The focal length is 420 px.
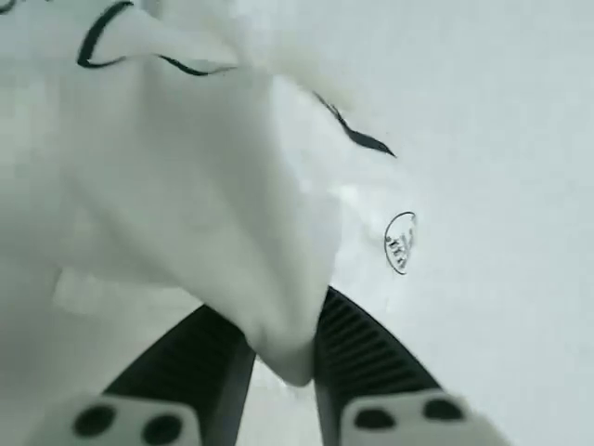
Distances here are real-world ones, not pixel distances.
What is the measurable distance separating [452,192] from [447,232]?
0.019 m

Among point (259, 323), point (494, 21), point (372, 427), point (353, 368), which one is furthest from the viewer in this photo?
point (494, 21)

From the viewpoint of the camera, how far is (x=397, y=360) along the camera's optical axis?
0.095 metres

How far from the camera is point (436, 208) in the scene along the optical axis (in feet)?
0.642

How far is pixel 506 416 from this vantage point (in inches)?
8.53

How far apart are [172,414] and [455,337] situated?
0.548 feet

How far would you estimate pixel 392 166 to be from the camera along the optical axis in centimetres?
18.6

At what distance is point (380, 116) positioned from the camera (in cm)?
18.6

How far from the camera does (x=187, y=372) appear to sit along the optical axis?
8.9 cm

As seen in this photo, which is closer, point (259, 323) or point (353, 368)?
point (353, 368)

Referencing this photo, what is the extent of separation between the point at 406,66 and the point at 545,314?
0.138 meters

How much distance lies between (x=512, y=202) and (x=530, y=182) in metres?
0.012

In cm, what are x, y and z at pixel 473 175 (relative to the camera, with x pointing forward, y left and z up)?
(19.3, -7.8, 2.2)

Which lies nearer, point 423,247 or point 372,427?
point 372,427

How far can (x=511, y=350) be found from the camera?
8.29 inches

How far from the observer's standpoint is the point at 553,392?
0.707 feet

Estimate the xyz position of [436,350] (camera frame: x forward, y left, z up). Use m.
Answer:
(0.209, -0.065, -0.063)

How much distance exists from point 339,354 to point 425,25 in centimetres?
14.7

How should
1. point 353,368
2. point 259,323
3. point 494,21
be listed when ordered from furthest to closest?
point 494,21
point 259,323
point 353,368

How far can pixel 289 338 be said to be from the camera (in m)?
0.119

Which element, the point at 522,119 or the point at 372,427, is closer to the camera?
the point at 372,427

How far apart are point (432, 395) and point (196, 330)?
0.056m

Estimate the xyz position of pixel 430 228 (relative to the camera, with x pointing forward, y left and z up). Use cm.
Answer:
(19.7, -5.9, -0.2)
